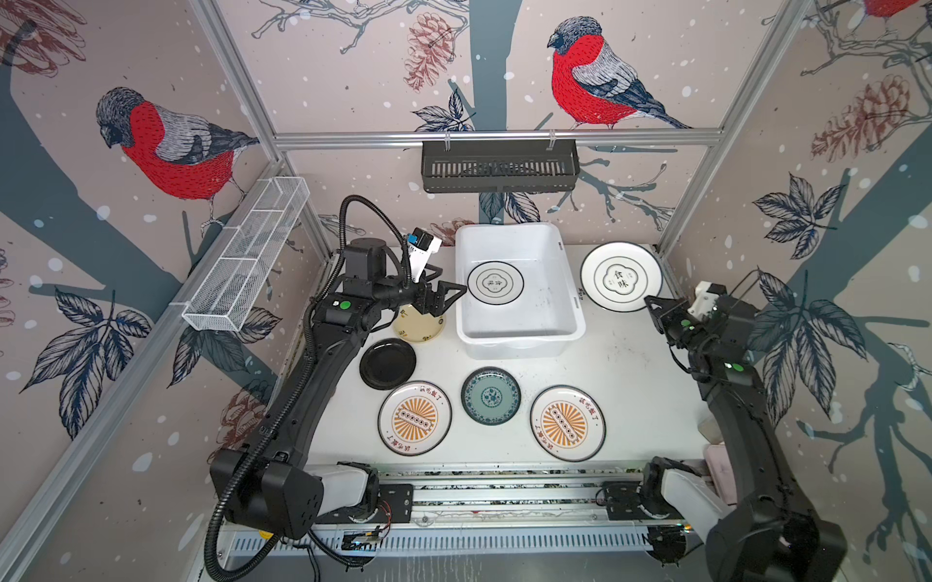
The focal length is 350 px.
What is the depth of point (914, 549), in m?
0.552
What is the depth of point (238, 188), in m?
0.849
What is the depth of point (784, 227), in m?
0.753
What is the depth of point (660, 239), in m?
1.230
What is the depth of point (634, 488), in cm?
75.9
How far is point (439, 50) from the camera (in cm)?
81.6
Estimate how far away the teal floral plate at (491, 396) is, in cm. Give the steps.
Physical size ≈ 15.2 cm
Edge pixels: (461, 396), (521, 396)
Size in the image = 521 - 461 = 60 px
Depth = focal length · physical size / size in the image = 350 · 15.2 / 60 = 88.7 cm
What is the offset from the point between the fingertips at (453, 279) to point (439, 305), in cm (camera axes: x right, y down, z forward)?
-2.0, 4.8, -8.5
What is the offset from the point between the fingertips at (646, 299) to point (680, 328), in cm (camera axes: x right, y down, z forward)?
0.9, 5.0, -11.7
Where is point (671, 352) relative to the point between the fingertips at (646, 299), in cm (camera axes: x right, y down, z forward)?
-0.4, 9.9, -10.7
